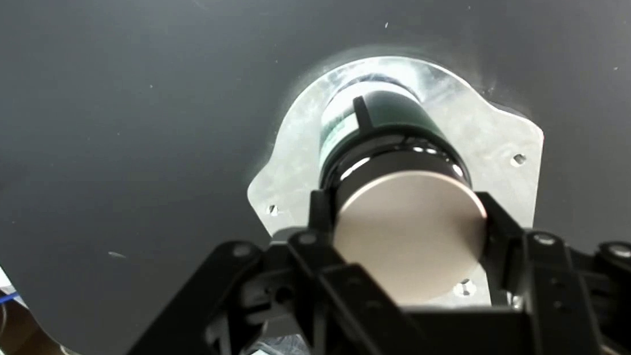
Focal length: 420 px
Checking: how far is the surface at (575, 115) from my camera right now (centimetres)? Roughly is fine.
26 cm.
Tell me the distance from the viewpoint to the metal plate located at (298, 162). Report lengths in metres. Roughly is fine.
0.27 m.
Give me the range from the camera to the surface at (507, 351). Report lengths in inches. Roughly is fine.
3 in.
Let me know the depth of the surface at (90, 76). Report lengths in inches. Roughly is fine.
11 in.
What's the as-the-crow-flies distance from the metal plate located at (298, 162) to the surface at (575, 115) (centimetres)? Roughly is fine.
18 cm.
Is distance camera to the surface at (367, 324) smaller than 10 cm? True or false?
True.
